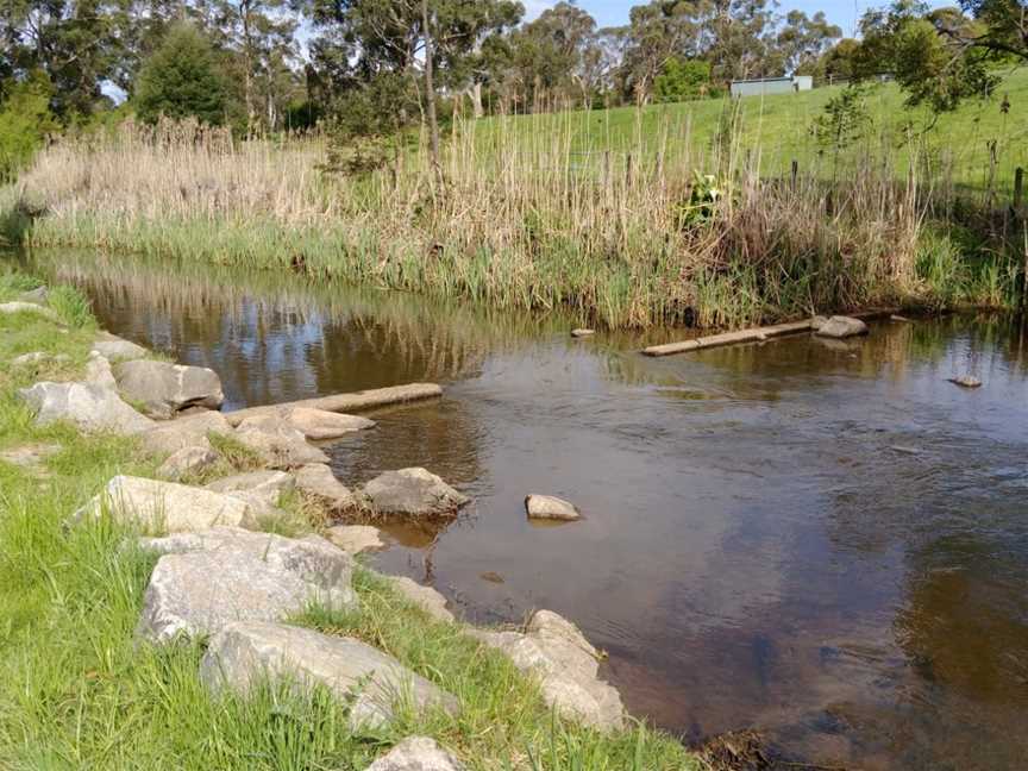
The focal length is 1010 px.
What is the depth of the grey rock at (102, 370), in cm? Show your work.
Endpoints: (91, 351), (114, 389)
Real size ≈ 33.0 cm
Apparent size = sqrt((114 - 91)^2 + (389 - 351)^2) = 44 px
Depth = focal length * real size / apparent size = 1010 * 33.0 / 44 = 757.5 cm
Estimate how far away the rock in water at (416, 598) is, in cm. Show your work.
Endpoints: (387, 576), (455, 619)
Real size ≈ 35.9 cm
Apparent size = sqrt((455 - 387)^2 + (619 - 576)^2) = 80 px
Depth = focal length * real size / apparent size = 1010 * 35.9 / 80 = 453.2 cm
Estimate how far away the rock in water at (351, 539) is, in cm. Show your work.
Endpoints: (325, 537), (380, 535)
Real size ≈ 31.2 cm
Apparent size = sqrt((380 - 325)^2 + (537 - 535)^2) = 55 px
Depth = focal length * real size / apparent size = 1010 * 31.2 / 55 = 572.9 cm
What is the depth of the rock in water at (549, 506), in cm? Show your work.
Endpoints: (524, 506), (579, 511)
Real size ≈ 34.3 cm
Apparent size = sqrt((579 - 524)^2 + (511 - 506)^2) = 55 px
Depth = focal length * real size / apparent size = 1010 * 34.3 / 55 = 629.9 cm
